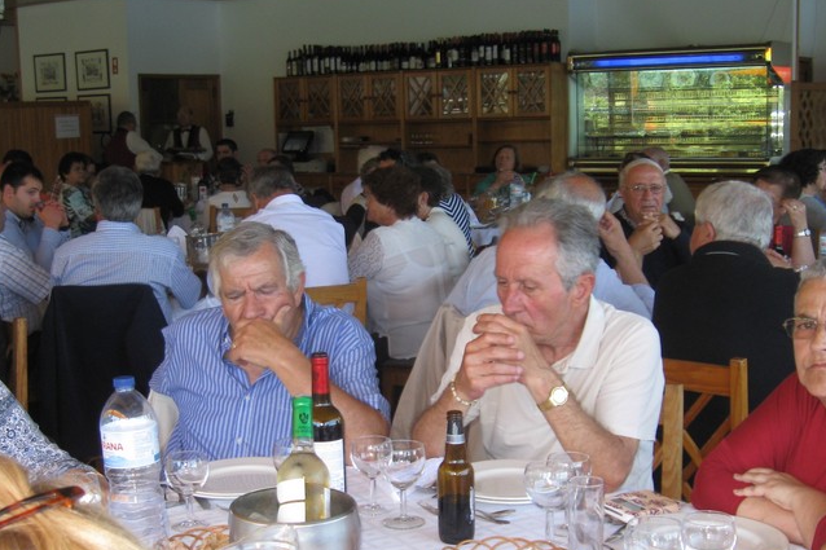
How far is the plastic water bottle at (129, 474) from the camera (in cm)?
204.3
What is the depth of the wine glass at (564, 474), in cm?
203.3
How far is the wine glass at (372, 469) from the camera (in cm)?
215.4
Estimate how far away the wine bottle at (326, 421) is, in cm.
208.2
